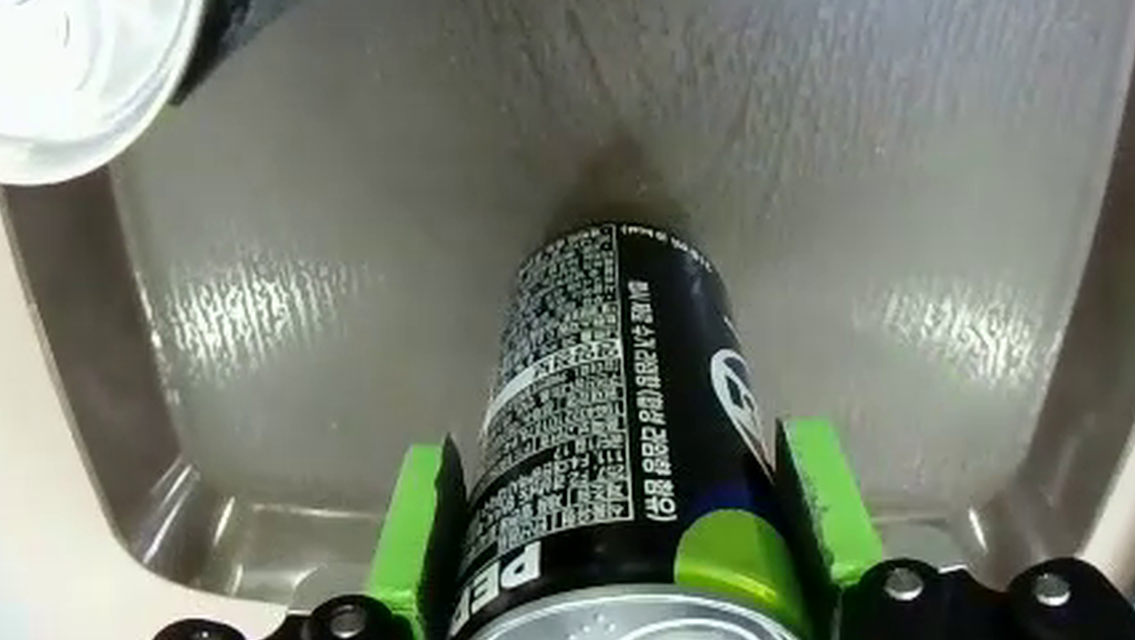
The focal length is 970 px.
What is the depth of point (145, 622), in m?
0.32
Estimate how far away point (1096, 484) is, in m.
0.24
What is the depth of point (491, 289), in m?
0.24
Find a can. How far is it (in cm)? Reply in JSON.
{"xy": [627, 628], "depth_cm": 10.0}
